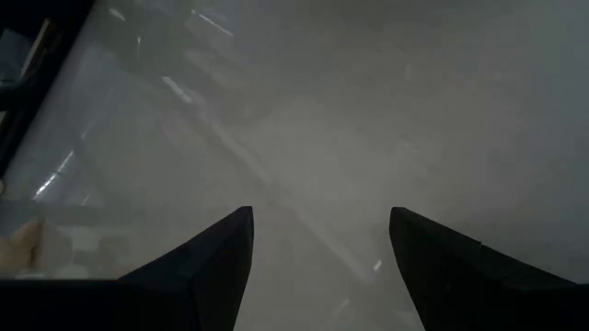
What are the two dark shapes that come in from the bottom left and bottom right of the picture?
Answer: The gripper's black fingers
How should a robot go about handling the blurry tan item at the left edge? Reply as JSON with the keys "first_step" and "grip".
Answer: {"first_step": "move the camera left to see the whole item, since it is blurry and cut off", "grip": "close gently, because its material is unclear"}
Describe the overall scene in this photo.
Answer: The view is dim and mostly filled by a smooth, shiny grey surface with some bright streaks and reflections on it. A dark object runs along the upper left edge, and a blurry tan thing sits at the lower left. Two black gripper fingers reach in from the bottom, with nothing held between them.
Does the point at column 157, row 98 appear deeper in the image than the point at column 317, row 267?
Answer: yes
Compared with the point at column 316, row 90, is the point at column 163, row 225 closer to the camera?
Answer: no
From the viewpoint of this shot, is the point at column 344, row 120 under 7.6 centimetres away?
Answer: no
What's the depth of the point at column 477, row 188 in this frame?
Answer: The depth is 14.0 centimetres.
